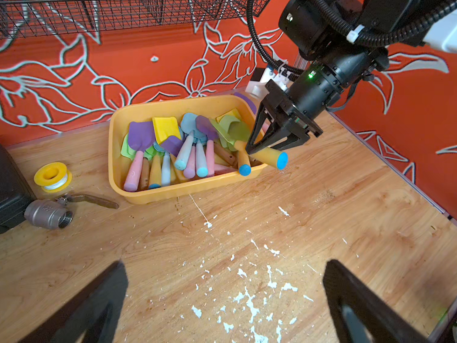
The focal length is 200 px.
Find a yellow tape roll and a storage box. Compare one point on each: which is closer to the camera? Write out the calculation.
Yellow tape roll: at (53, 177), depth ≈ 42.6 cm
Storage box: at (209, 106), depth ≈ 57.3 cm
Comparison: 42.6 < 57.3
Answer: yellow tape roll
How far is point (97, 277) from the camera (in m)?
0.081
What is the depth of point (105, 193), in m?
0.446
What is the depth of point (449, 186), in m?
0.561
